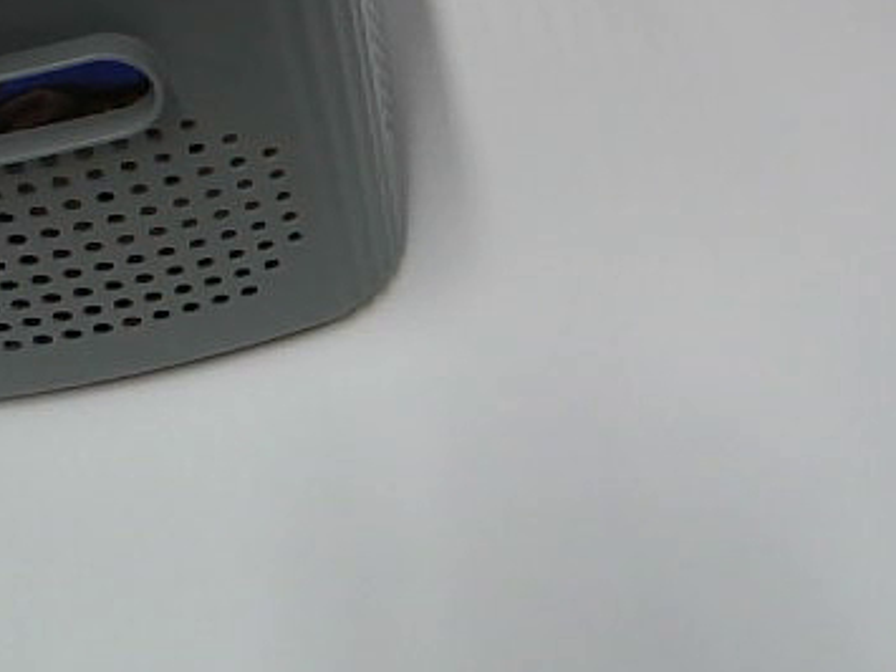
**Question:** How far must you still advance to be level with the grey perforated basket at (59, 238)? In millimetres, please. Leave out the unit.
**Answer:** 268

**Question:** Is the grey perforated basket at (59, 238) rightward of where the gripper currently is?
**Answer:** no

